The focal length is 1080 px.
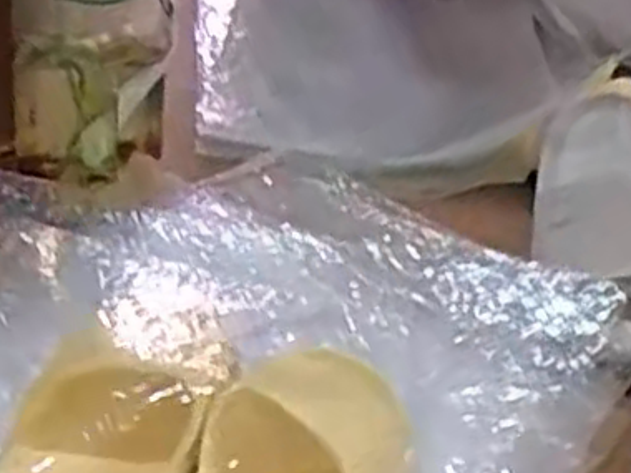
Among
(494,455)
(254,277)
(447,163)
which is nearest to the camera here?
(494,455)

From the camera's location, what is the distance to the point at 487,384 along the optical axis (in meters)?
0.67

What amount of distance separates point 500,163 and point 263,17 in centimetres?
28.9

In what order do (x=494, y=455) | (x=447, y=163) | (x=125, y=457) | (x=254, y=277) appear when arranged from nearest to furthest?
(x=125, y=457) → (x=494, y=455) → (x=254, y=277) → (x=447, y=163)

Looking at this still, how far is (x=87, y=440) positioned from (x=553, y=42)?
0.84 metres

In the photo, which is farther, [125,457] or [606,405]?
[606,405]

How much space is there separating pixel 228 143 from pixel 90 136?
0.15 meters

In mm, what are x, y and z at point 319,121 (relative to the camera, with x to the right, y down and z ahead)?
(3, -94, 911)

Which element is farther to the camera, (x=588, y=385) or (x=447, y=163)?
(x=447, y=163)

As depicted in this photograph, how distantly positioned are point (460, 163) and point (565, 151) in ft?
0.27

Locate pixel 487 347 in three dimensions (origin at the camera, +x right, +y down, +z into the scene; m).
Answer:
(0.110, 0.072, 0.695)

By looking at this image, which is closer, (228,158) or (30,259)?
(30,259)

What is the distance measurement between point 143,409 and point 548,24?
0.81 metres

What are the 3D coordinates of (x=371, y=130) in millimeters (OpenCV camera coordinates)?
(47, -89, 926)

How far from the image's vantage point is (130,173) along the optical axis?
808mm

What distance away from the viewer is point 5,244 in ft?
2.25

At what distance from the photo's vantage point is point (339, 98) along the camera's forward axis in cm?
93.3

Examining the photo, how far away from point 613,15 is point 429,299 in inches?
23.84

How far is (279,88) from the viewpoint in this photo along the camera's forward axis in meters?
0.93

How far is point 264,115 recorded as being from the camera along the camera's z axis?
0.91 m

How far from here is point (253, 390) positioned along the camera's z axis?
0.56 metres

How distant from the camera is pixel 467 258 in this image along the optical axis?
2.537 feet

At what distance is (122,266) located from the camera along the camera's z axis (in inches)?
27.93
